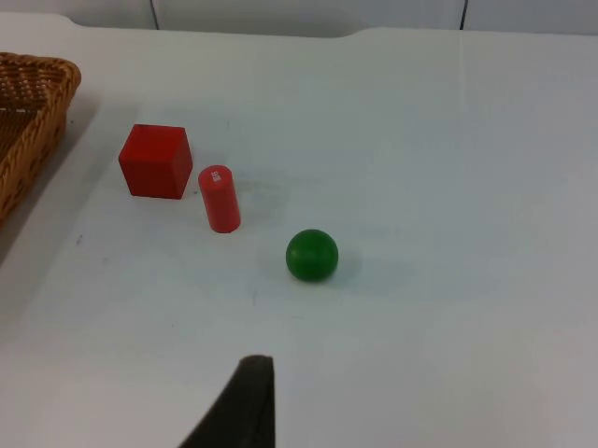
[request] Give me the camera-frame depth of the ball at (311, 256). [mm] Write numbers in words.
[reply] Four hundred forty-four millimetres.
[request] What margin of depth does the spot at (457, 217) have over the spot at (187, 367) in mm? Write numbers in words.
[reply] Eighty-four millimetres.
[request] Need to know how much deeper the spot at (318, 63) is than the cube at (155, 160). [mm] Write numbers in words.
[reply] One hundred sixty-nine millimetres.
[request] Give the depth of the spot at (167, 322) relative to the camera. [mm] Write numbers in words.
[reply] Four hundred forty-five millimetres.
